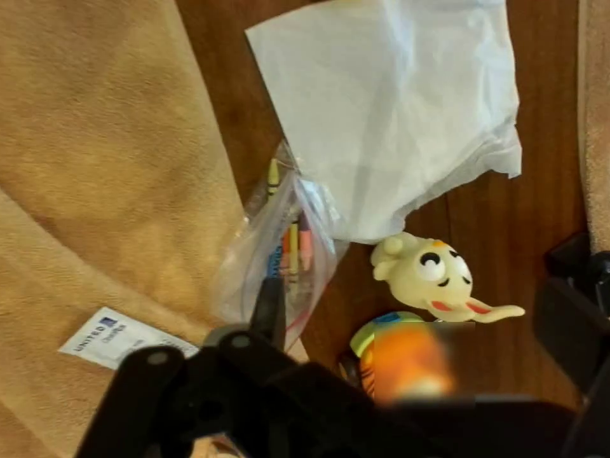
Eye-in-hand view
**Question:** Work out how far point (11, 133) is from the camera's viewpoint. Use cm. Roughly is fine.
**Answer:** approximately 29 centimetres

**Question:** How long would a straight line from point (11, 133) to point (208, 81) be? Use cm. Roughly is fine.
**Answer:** approximately 12 centimetres

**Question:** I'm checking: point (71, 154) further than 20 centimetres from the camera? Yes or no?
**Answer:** yes

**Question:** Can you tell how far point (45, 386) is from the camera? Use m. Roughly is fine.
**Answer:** approximately 0.34 metres

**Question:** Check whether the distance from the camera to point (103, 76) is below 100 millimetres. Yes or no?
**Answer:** no

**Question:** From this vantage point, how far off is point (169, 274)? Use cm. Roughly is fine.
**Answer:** approximately 36 centimetres

